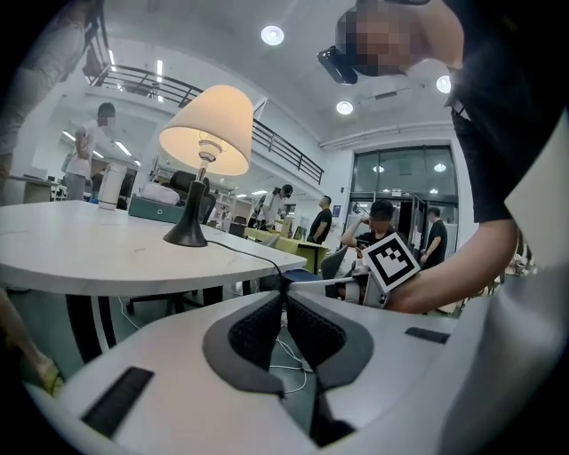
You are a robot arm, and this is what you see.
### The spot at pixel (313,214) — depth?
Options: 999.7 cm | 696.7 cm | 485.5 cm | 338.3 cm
485.5 cm

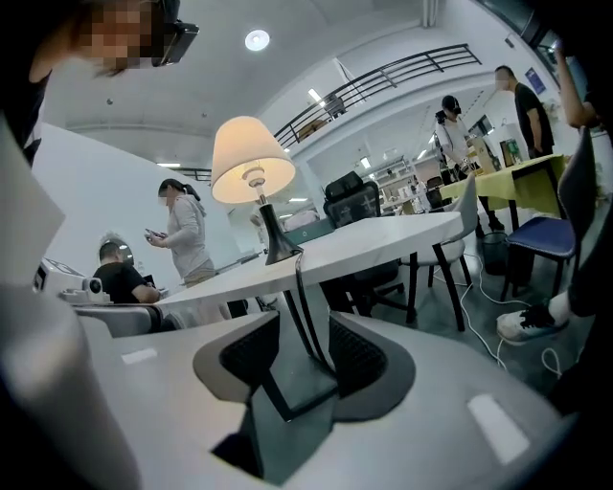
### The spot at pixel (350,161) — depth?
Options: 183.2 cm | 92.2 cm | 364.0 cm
364.0 cm

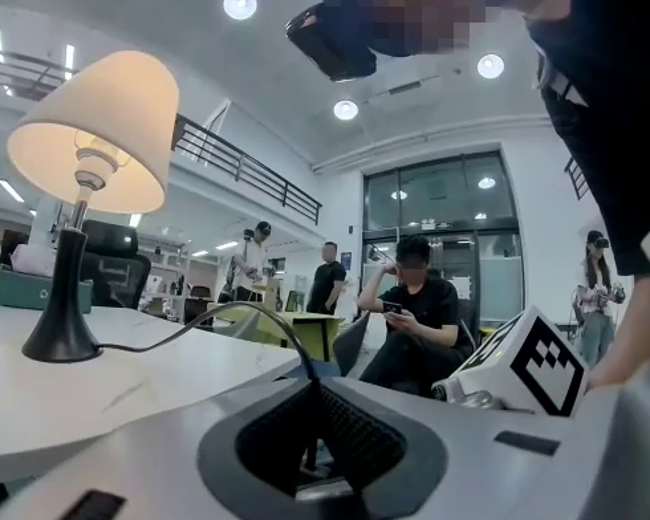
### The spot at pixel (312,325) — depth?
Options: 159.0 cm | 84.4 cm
159.0 cm

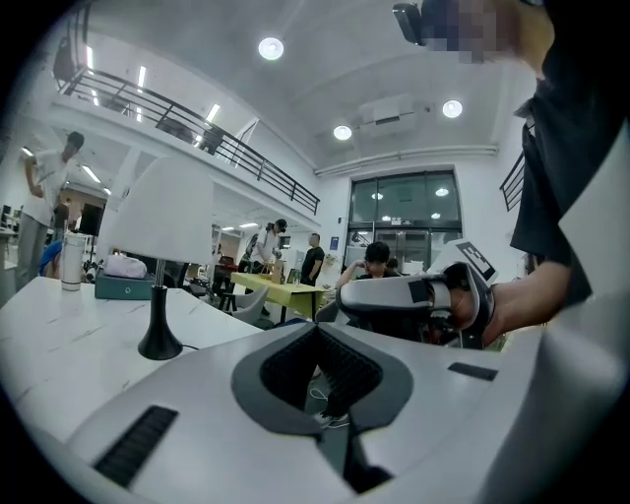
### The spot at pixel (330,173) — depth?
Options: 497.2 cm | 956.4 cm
497.2 cm

